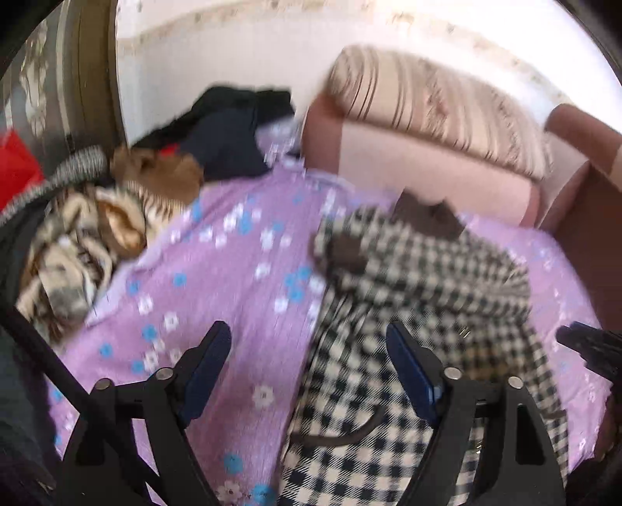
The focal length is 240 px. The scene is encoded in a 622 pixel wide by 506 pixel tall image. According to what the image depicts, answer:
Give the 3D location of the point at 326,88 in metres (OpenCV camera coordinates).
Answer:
(0.061, -0.581, 0.658)

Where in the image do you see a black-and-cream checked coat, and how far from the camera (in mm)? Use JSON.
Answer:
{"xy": [408, 292], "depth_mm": 302}

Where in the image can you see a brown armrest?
(583, 175)

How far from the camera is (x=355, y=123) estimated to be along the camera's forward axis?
1.697 ft

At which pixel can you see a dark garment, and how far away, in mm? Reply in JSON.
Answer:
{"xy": [226, 132], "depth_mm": 503}

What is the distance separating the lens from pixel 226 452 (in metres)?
0.169

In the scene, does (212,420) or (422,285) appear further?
(422,285)

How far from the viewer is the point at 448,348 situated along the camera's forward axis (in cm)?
27.3

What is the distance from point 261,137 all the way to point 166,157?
0.309m

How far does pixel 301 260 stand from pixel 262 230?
0.324 ft

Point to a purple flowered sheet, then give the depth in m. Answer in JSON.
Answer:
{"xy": [233, 273], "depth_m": 0.343}

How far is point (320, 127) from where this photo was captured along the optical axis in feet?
1.800

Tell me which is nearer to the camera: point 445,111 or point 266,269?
point 266,269

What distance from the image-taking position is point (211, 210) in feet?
1.362

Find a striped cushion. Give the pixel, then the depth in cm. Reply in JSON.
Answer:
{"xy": [428, 101], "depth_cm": 45.6}

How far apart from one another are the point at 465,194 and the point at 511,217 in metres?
0.219

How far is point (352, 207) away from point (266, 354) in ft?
1.207

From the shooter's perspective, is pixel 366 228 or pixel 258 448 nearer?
pixel 258 448

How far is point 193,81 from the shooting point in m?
0.655

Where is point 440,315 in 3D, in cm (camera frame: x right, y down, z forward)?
(19.4, 8.0, 31.0)

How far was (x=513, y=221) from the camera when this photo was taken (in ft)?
1.846

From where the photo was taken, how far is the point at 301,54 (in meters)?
0.580
